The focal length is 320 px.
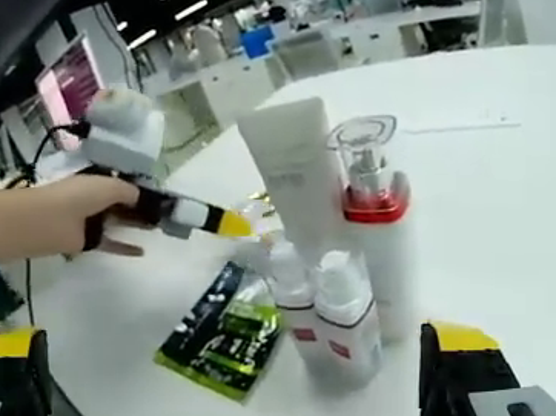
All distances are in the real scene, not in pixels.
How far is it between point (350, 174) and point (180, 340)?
0.239 meters

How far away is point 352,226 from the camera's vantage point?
18.8cm

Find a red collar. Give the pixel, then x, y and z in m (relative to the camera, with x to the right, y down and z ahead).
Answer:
[373,209], at (0.053, 0.001, 0.175)

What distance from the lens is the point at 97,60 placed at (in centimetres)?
49.9

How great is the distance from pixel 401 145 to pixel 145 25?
5392 mm

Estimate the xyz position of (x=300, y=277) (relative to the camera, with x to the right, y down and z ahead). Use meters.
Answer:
(0.013, 0.040, 0.186)

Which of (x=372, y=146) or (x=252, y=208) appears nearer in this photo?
(x=372, y=146)

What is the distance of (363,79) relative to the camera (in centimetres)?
90.3

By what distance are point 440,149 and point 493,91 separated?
272 millimetres

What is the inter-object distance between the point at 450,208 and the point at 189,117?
373.6 centimetres

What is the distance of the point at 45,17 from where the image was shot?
15.56 inches

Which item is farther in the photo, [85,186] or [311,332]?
[85,186]

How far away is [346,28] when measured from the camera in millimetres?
2400

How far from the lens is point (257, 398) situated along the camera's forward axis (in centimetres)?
22.8

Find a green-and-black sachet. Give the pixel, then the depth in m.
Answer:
[228,336], 0.289 m

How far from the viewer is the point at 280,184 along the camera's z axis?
0.209 metres

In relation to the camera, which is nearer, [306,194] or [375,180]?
[375,180]

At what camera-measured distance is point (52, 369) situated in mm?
301

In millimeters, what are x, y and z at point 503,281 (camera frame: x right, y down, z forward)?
(199, 66, 230)

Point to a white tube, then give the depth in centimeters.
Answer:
(291, 172), 20.0 centimeters
